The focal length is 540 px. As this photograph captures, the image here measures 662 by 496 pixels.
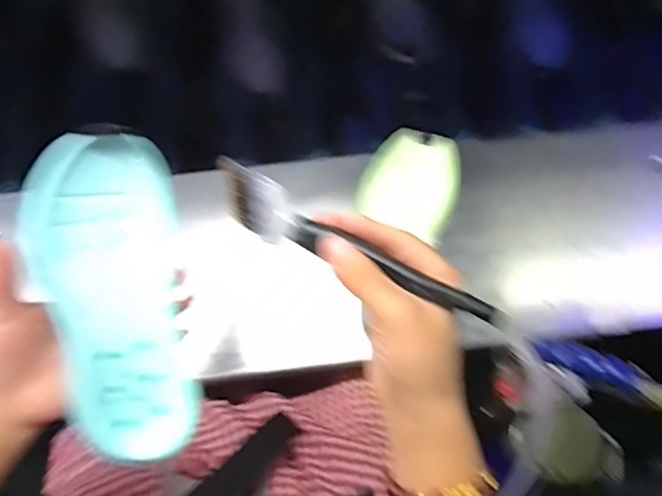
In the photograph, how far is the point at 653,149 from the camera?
0.69m

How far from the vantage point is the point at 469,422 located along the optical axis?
0.29 meters

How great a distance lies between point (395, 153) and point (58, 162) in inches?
14.09

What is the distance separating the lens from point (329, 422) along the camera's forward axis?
22.42 inches

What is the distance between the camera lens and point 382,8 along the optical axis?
0.68 meters

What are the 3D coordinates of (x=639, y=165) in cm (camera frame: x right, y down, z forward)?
(39.7, -10.5, 69.9)

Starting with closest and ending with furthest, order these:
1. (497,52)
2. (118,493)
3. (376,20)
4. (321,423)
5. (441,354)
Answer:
(441,354), (118,493), (321,423), (376,20), (497,52)

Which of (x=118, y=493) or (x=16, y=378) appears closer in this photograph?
(x=16, y=378)

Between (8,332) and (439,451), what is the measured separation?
0.26 metres

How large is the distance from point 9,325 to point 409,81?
64.6 centimetres

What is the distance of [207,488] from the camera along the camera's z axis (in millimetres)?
432

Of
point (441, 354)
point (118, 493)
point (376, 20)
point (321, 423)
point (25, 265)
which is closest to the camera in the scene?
point (441, 354)

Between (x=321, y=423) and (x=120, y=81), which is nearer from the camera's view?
(x=321, y=423)

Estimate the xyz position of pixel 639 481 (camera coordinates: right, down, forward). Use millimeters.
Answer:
(580, 438, 1022)

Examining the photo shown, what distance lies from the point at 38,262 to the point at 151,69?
0.55 meters

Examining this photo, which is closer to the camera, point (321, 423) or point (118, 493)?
point (118, 493)

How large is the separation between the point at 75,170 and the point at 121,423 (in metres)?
0.16

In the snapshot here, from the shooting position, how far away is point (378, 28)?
66.1 cm

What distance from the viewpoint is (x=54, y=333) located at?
13.70 inches

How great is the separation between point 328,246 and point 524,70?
1.972 ft

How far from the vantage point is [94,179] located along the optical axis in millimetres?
350

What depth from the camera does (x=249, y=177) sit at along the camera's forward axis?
0.30 meters

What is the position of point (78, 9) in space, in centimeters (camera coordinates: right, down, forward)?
(-33.1, -31.3, 71.4)
